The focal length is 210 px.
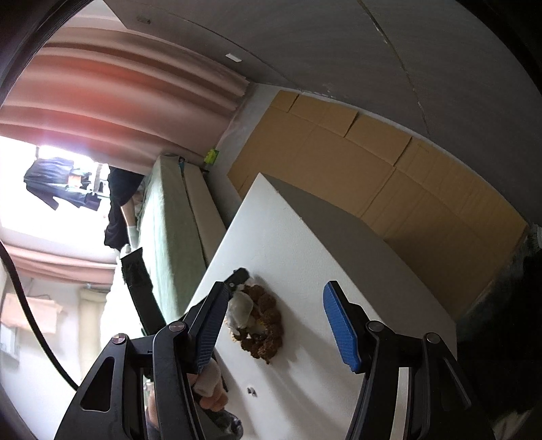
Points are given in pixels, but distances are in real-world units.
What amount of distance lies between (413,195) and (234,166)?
1.07 m

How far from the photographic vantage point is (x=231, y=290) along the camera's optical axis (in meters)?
0.24

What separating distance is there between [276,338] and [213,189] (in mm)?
1387

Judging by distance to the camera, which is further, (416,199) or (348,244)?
(416,199)

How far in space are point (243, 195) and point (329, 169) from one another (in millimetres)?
556

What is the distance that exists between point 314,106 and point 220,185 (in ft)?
2.70

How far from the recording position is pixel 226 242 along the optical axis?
1.089ft

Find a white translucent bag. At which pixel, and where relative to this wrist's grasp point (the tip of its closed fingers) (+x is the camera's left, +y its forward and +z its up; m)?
(240, 310), offset (0.040, 0.102, -0.054)

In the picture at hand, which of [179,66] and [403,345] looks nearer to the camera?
[403,345]

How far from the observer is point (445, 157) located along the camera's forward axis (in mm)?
416

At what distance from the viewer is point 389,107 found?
0.48 m

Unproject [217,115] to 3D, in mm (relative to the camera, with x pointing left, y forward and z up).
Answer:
(412, 1321, 860)

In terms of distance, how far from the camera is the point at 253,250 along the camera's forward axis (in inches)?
10.85

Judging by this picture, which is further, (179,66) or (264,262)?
(179,66)

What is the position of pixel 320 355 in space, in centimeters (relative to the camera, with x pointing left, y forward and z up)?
(-4.5, 17.3, -11.9)

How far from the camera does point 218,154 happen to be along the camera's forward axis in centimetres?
152.6

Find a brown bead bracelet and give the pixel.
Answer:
(264, 325)

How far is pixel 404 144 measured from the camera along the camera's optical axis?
519 mm

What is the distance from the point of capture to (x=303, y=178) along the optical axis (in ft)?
2.71
